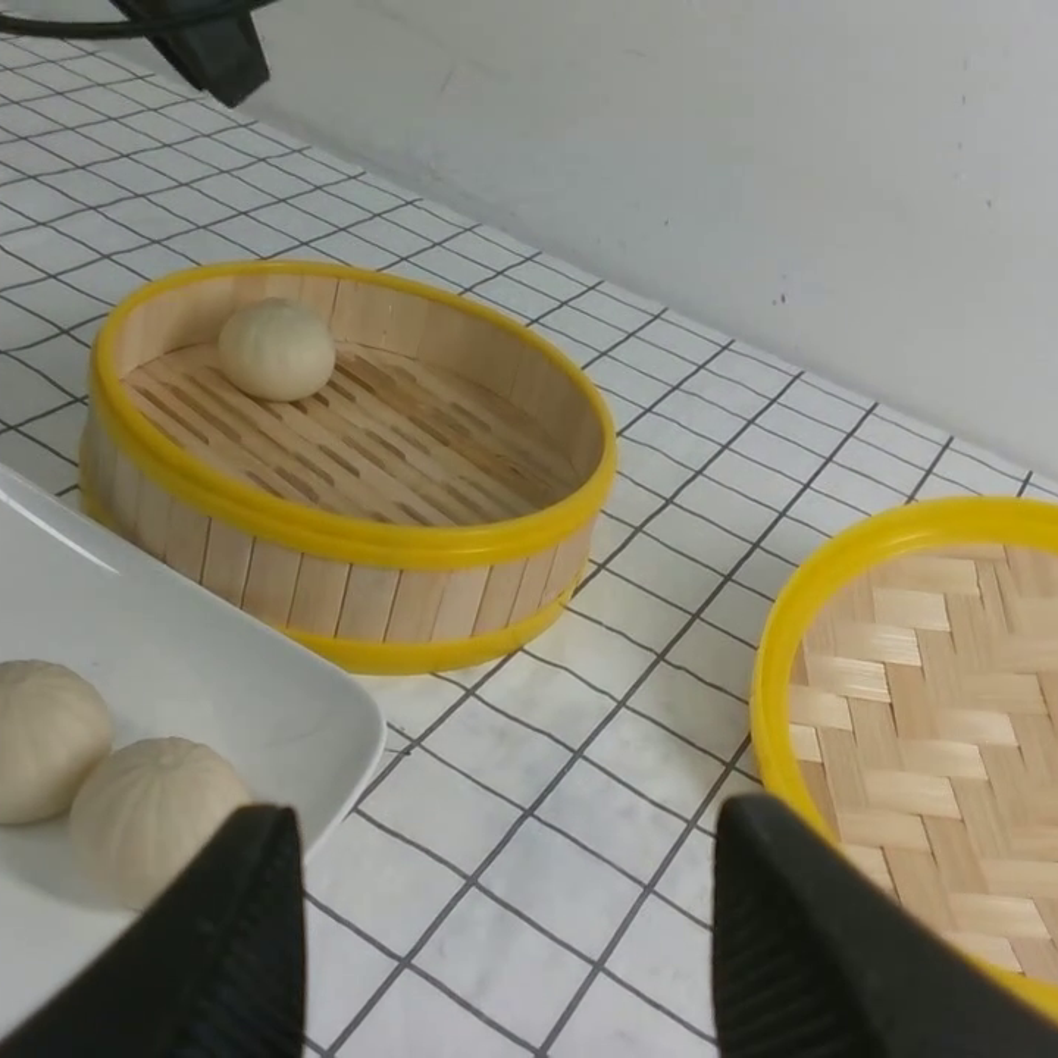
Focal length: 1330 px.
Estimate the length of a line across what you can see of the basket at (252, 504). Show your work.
Physical span ≈ 22.4 cm
Opposite edges: (112, 314), (577, 579)
Apparent span = √((577 - 112)² + (579 - 314)²) = 535 px
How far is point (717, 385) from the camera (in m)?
0.784
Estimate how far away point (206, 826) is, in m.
0.383
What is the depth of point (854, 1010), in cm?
8.1
